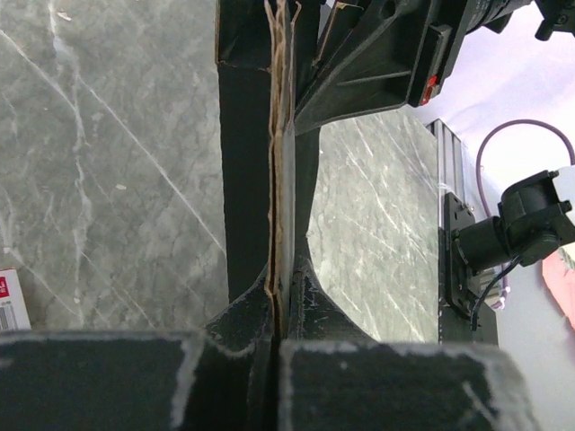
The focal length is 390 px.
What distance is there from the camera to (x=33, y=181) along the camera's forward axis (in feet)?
0.758

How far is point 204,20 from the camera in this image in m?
0.393

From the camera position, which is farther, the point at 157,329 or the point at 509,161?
the point at 509,161

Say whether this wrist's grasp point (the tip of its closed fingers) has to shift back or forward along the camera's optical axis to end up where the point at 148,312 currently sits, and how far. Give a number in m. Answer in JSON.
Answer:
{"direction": "forward", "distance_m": 0.090}

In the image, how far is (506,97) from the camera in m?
0.640

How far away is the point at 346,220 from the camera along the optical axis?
0.402 metres

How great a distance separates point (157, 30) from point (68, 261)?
0.738 feet

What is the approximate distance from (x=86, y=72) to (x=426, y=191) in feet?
1.447

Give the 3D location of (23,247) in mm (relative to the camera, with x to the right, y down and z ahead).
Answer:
(-141, 17, 214)

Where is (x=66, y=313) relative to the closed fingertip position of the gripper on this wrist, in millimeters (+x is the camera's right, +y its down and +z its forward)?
(-121, 34, 64)

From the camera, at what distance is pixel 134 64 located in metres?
0.314

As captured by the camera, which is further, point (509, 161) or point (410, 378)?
point (509, 161)

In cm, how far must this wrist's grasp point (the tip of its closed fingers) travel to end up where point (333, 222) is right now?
24.3

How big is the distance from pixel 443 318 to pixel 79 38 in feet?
1.448

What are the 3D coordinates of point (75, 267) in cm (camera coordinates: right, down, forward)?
(-11.9, 2.9, 22.5)

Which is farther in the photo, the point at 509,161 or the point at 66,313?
the point at 509,161

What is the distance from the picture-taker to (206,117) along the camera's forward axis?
0.339 metres

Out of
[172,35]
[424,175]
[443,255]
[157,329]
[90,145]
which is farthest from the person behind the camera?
[424,175]

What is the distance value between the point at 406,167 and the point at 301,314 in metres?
0.492

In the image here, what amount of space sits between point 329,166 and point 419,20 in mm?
223

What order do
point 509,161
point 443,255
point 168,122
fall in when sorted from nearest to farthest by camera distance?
point 168,122 → point 443,255 → point 509,161

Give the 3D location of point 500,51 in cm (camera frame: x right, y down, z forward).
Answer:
(33.7, -25.9, 59.0)

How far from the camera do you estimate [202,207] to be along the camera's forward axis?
0.975ft

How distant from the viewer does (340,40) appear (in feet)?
0.697

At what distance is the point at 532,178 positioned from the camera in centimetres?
44.5

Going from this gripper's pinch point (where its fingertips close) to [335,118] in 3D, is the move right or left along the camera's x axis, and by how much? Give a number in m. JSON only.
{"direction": "right", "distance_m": 0.027}

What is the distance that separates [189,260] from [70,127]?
116 millimetres
